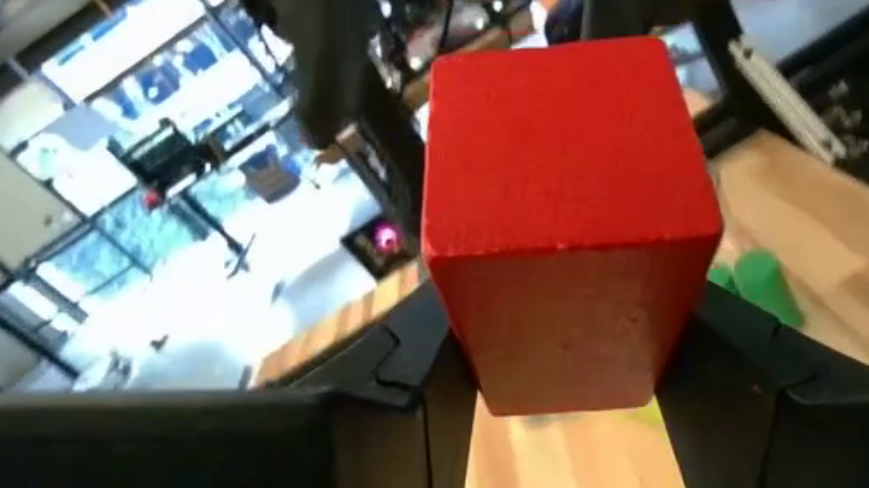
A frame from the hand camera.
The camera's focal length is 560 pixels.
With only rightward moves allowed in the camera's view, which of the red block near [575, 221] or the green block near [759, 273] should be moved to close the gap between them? the red block
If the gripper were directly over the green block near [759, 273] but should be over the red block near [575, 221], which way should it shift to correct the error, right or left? left
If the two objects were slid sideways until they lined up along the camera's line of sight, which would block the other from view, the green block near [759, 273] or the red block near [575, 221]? the red block
